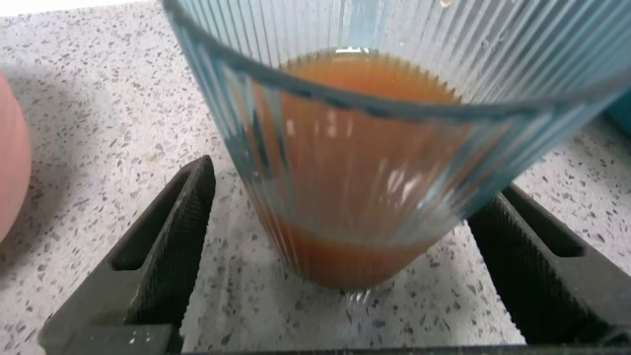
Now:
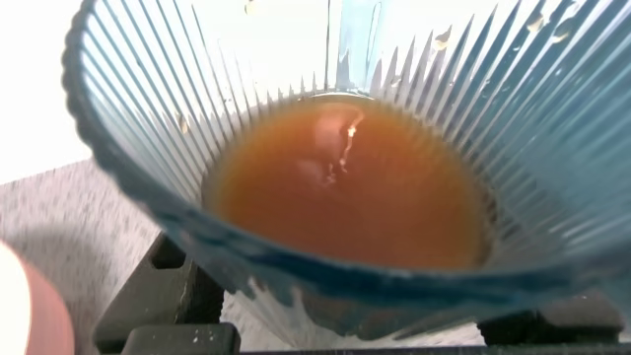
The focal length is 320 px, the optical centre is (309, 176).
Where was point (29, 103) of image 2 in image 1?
out of view
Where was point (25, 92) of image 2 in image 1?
out of view
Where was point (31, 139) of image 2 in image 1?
out of view
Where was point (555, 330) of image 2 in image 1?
on the gripper
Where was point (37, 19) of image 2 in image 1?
out of view
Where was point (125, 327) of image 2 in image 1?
on the gripper
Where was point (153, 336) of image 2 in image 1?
on the gripper
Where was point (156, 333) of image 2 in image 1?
on the gripper
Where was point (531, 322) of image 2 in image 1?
on the gripper
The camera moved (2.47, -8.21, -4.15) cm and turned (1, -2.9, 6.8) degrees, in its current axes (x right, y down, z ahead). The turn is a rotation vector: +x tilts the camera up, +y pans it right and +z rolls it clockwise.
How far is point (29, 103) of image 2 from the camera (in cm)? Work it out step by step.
In image 1: out of view, so can't triangulate
Depth ≈ 24.0 cm
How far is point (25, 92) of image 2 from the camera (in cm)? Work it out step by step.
In image 1: out of view, so can't triangulate
Depth ≈ 23.3 cm
